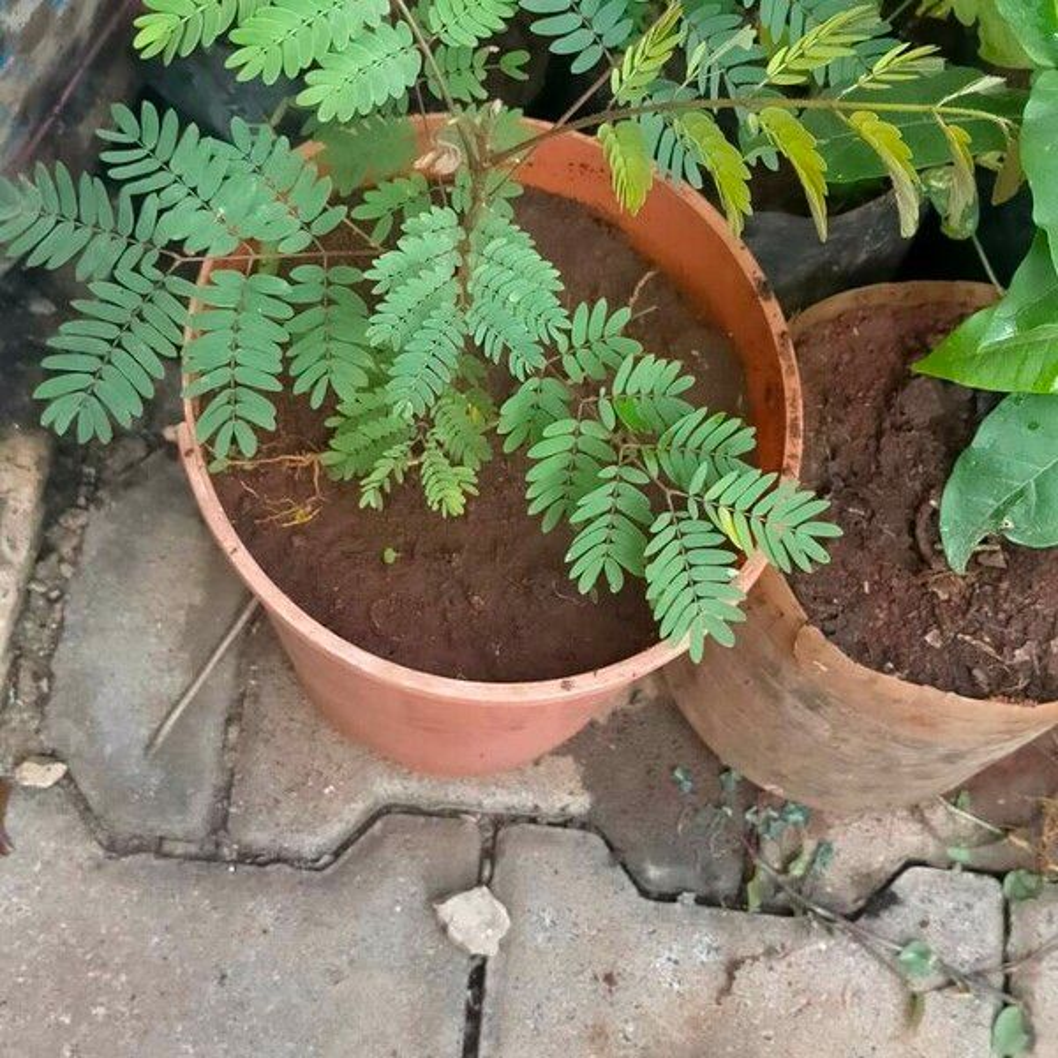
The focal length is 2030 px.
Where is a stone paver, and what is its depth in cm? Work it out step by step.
Position in the image: (566, 782)
Endpoints: (235, 760), (725, 817)
Size in pixels = √((725 - 235)² + (817 - 760)²) = 493 px
True size ≈ 23.8 cm
Depth = focal length × true size / size in pixels = 2030 × 23.8 / 493 = 98.0 cm
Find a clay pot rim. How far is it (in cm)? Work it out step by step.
Position in the image: (459, 685)
Endpoints: (284, 621), (787, 330)
Size in pixels = √((787 - 284)² + (621 - 330)²) = 581 px
True size ≈ 22.6 cm
Depth = focal length × true size / size in pixels = 2030 × 22.6 / 581 = 79.0 cm
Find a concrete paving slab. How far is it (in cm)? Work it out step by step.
Position in the image: (145, 660)
Endpoints: (141, 840), (152, 455)
Size in pixels = √((152 - 141)² + (840 - 455)²) = 385 px
True size ≈ 18.4 cm
Depth = focal length × true size / size in pixels = 2030 × 18.4 / 385 = 97.0 cm
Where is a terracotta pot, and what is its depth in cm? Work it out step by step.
Position in the image: (556, 702)
Endpoints: (371, 745), (725, 226)
Size in pixels = √((725 - 371)² + (745 - 226)²) = 628 px
True size ≈ 26.3 cm
Depth = focal length × true size / size in pixels = 2030 × 26.3 / 628 = 85.0 cm
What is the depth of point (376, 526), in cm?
83.6
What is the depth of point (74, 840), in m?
0.939
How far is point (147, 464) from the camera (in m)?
1.003
